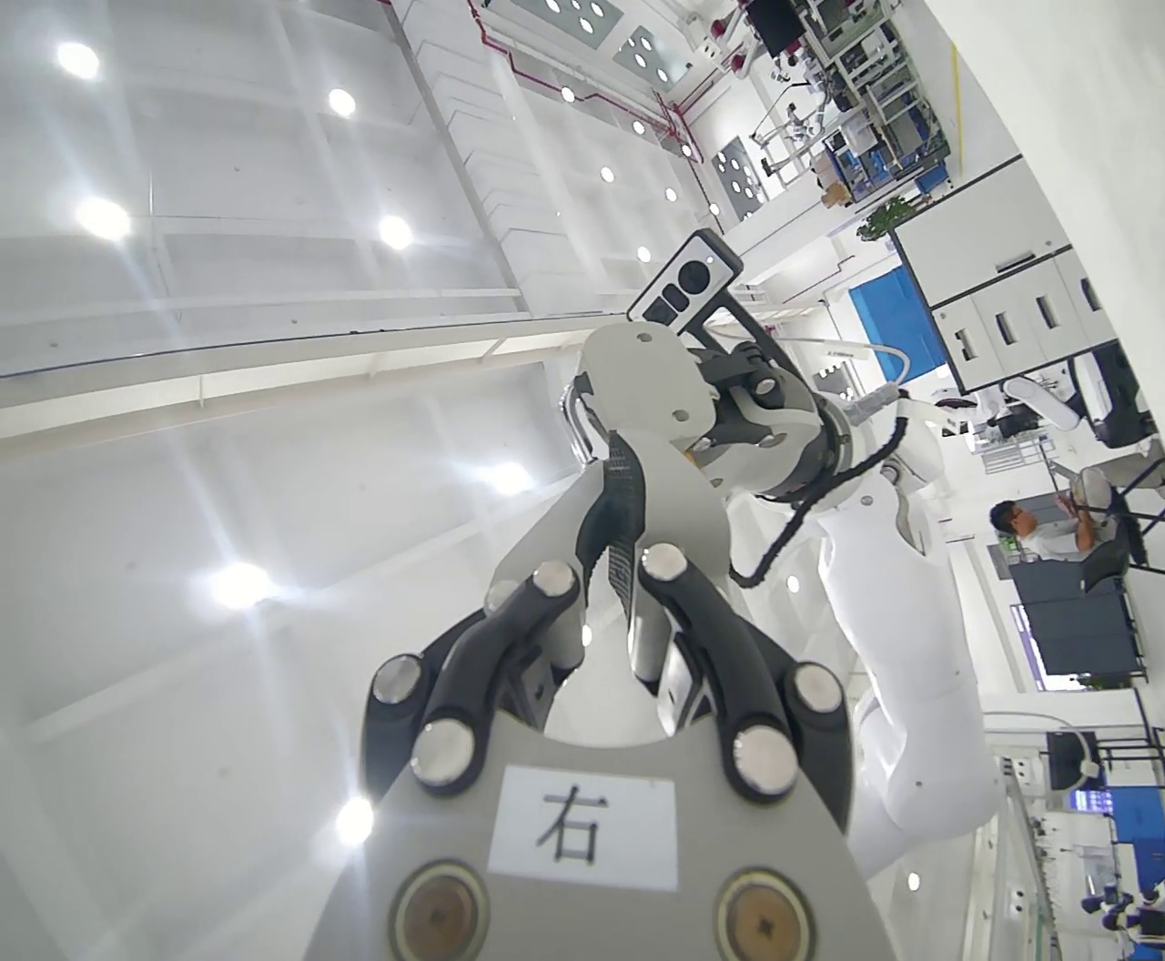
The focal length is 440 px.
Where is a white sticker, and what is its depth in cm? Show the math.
Pixel: (564, 825)
Edge pixels: (496, 819), (676, 837)
Size in pixels = √((676 − 496)² + (837 − 819)²) = 181 px
Actual size ≈ 2.2 cm
Distance from the camera = focal length × actual size / size in pixels = 440 × 2.2 / 181 = 5.3 cm
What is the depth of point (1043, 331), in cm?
149.5
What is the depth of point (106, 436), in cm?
227.5
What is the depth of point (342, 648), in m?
2.842
